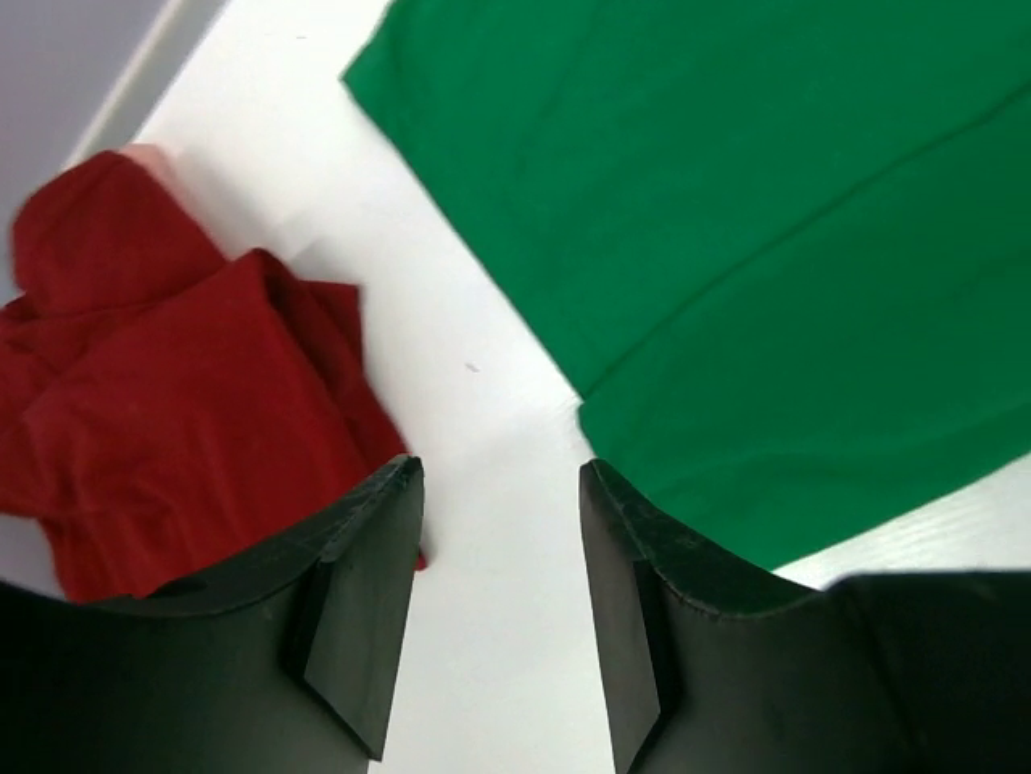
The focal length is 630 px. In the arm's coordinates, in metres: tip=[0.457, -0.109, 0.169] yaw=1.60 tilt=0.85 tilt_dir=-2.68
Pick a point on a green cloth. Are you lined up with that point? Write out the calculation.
Green cloth: at (749, 210)
Going straight down, the gripper lands at: (649, 389)
Gap right in the image ≈ 0.040 m
Gap up in the image ≈ 0.075 m
Image right, in the arm's axes = (cos(yaw), sin(yaw)) = (cos(1.60), sin(1.60)) = (-0.029, 1.000)
Image up, in the arm's axes = (-sin(yaw), cos(yaw)) = (-1.000, -0.029)
Move = gap right × image right + gap up × image up = 0.040 × (-0.029, 1.000) + 0.075 × (-1.000, -0.029) = (-0.076, 0.038) m
New position = tip + move = (0.457, -0.109) + (-0.076, 0.038) = (0.381, -0.071) m
Length of the move = √((-0.076)² + 0.038²) = 0.085 m
Lined up (within 0.02 m)? 0.085 ≥ 0.02, so no
